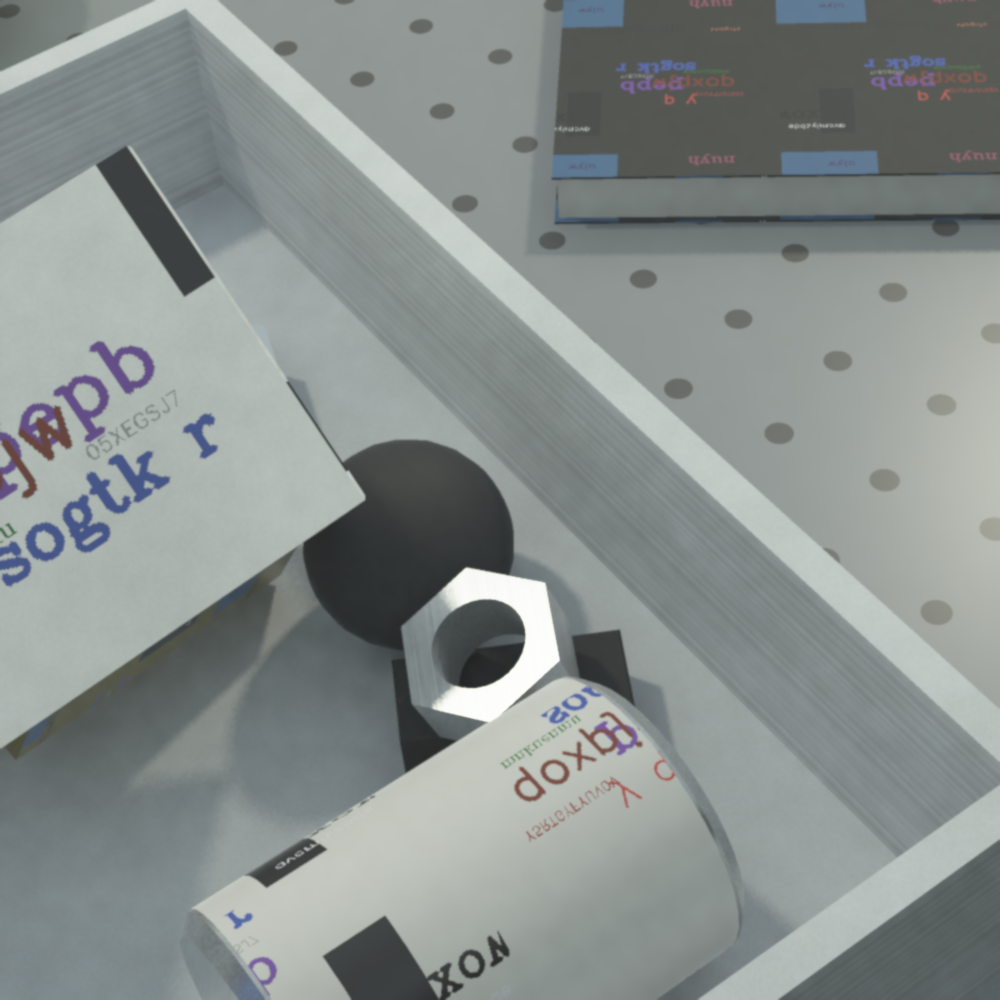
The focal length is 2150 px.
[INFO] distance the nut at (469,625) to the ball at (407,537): 27 millimetres
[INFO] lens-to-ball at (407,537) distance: 548 millimetres
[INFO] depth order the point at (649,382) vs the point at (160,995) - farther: The point at (649,382)
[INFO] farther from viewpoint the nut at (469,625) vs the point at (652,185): The point at (652,185)
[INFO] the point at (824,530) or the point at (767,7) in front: The point at (824,530)
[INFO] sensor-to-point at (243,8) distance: 791 millimetres
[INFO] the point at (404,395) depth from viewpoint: 652 millimetres
